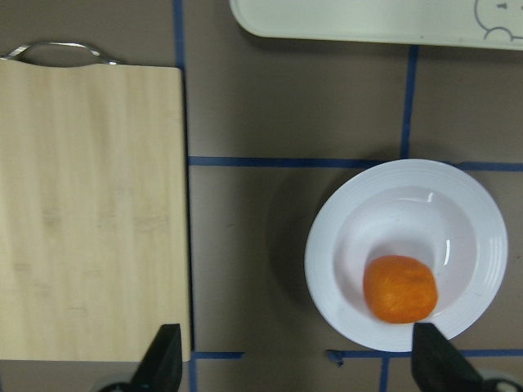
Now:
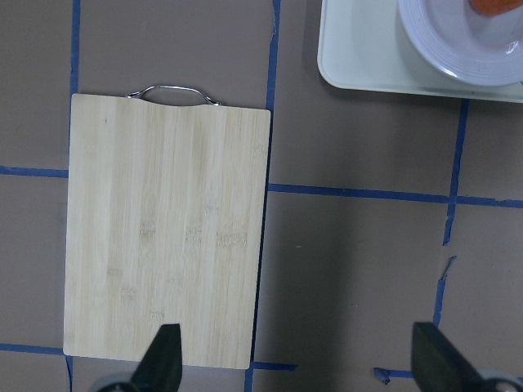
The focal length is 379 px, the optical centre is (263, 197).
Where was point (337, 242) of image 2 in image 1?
[274, 218]
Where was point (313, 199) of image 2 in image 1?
[243, 172]
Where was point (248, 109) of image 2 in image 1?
[153, 68]
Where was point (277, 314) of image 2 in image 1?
[213, 299]
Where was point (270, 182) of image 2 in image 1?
[191, 155]
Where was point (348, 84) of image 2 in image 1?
[273, 31]
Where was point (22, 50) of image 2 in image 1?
out of view
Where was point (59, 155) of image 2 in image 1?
out of view
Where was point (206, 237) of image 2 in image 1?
[121, 223]
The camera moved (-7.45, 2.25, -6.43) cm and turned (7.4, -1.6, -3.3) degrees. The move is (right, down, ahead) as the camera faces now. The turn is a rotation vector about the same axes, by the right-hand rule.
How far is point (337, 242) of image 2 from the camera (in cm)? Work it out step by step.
In image 1: (274, 218)
Lens distortion: small
Without the rotation = (274, 218) rotated by (-7.4, 1.6, 3.3) degrees = (282, 269)
Disparity in x = 282 - 337 = -55 px
Pixels from centre = 282 - 263 = 19 px
Depth = (focal length · move right - pixels from centre · move ahead) / disparity = (379 · (-7.45) - 19 · (-6.43)) / (-55) = (-2823.55 - (-122.17)) / (-55) = -2701.38 / (-55) = 49.1 cm
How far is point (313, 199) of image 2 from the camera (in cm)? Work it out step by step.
In image 1: (243, 172)
Lens distortion: small
Without the rotation = (243, 172) rotated by (-7.4, 1.6, 3.3) degrees = (254, 220)
Disparity in x = 254 - 313 = -59 px
Pixels from centre = 254 - 263 = -9 px
Depth = (focal length · move right - pixels from centre · move ahead) / disparity = (379 · (-7.45) - (-9) · (-6.43)) / (-59) = (-2823.55 - 57.87) / (-59) = -2881.42 / (-59) = 48.8 cm
